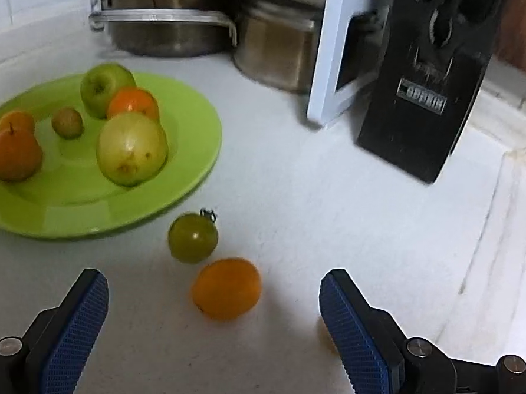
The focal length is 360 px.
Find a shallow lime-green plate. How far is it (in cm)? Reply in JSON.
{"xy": [185, 146], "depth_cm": 27.3}
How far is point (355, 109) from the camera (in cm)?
36.0
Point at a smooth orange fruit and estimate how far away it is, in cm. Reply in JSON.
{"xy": [225, 286], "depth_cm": 16.7}
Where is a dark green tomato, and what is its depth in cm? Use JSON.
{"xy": [191, 237], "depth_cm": 19.6}
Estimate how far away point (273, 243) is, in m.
0.221
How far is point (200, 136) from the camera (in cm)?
27.9
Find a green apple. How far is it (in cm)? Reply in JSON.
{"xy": [106, 86], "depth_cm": 29.0}
